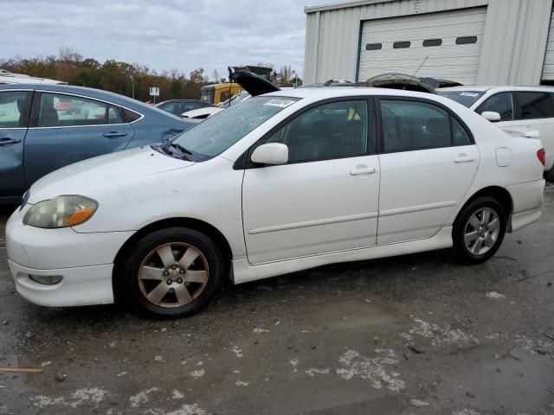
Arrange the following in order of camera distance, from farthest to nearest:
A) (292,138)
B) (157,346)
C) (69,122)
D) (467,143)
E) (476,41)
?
(476,41) > (69,122) > (467,143) > (292,138) > (157,346)

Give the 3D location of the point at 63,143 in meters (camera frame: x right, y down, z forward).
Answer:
(-2.25, -0.68, 4.86)

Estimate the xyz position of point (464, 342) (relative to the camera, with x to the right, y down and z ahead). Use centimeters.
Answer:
(119, 86, 292)

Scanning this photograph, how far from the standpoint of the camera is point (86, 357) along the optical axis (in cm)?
266

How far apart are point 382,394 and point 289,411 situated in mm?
508

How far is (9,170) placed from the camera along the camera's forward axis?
470 cm

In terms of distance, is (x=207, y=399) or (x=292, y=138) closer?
(x=207, y=399)

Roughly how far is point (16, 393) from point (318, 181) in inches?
85.7

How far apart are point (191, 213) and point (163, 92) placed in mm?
48720

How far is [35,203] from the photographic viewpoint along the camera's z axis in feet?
9.50

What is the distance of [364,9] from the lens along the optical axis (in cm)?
1279

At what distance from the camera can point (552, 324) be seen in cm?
319

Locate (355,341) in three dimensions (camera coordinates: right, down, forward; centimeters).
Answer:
(49, 85, 290)

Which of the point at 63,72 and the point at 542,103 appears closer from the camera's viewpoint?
the point at 542,103

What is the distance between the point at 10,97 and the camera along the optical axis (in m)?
4.84

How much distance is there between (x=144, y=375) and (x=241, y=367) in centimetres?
52

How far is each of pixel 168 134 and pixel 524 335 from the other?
4018mm

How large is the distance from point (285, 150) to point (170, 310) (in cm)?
130

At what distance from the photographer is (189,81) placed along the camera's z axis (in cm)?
5066

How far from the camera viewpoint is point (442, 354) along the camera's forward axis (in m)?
2.79

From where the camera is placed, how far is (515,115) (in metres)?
7.57

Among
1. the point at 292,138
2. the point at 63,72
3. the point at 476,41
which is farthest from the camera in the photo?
the point at 63,72

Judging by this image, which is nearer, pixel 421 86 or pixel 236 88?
pixel 421 86
